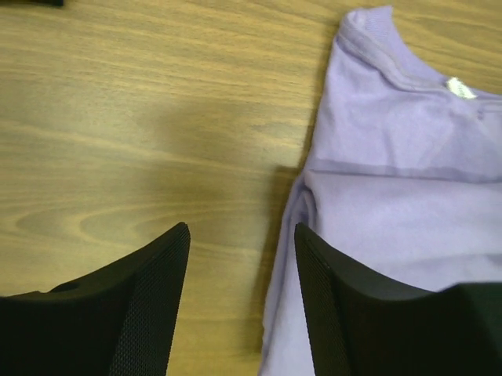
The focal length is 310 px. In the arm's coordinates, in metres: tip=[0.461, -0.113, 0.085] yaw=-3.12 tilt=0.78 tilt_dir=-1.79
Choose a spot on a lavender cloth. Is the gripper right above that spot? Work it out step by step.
Lavender cloth: pixel (398, 186)
Where the gripper would land: (223, 203)
Offset right in the image: about 0.110 m
Offset up in the image: about 0.013 m
Image right, in the arm's axes = (cos(yaw), sin(yaw)) = (cos(-3.12), sin(-3.12)) = (-1.000, -0.022)
Image up, in the arm's axes = (-sin(yaw), cos(yaw)) = (0.022, -1.000)
Move = offset right * image right + offset up * image up = 0.110 * (-1.000, -0.022) + 0.013 * (0.022, -1.000) = (-0.110, -0.015) m
New position = tip + move = (0.461, -0.113) + (-0.110, -0.015) = (0.351, -0.128) m
Length of the move = sqrt((-0.110)^2 + (-0.015)^2) = 0.111 m
Lined up (within 0.02 m)? 0.111 >= 0.02, so no
